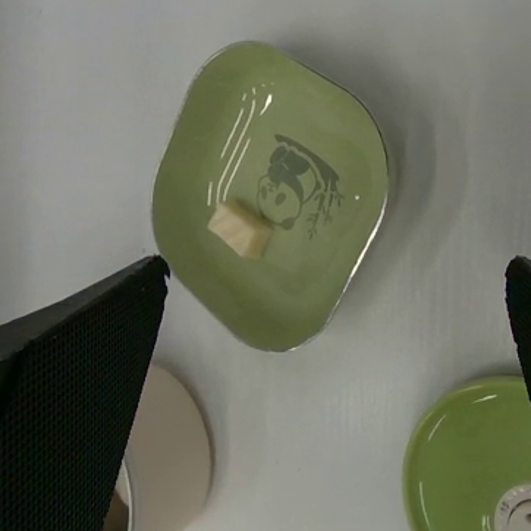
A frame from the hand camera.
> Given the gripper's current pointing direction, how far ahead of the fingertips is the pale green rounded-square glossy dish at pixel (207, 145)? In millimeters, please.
about 155 mm
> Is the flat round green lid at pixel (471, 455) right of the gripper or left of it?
right
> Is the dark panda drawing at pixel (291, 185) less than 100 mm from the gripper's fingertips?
no
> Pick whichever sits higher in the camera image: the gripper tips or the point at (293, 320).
the gripper tips
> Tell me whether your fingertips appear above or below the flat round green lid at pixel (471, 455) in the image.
above
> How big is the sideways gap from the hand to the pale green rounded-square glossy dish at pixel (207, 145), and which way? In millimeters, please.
77 mm to the left
